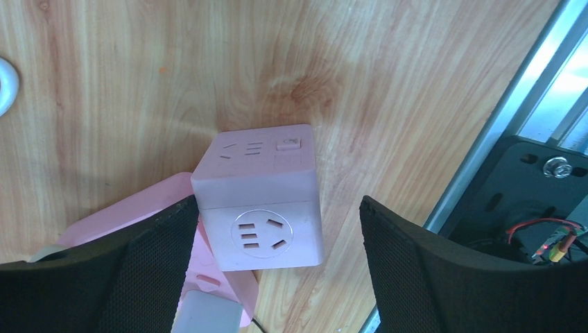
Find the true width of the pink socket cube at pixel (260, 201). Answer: I'd put it at 2.2 in.
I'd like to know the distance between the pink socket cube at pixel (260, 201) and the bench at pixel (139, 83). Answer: Somewhere around 4.2 in.
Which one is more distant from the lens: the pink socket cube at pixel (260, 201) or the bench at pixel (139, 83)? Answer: The bench is farther.
